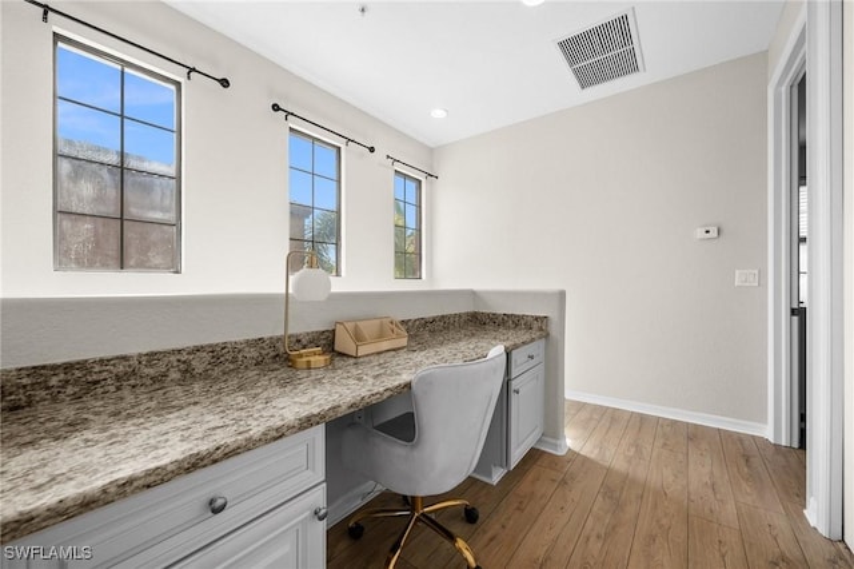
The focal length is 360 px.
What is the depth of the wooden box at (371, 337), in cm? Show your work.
Edges: (333, 341), (408, 334)
Actual size: about 34.5 cm
Size in pixels = sqrt((408 - 333)^2 + (341 - 334)^2) = 75 px
Depth = focal length * actual size / size in pixels = 360 * 34.5 / 75 = 165.6 cm
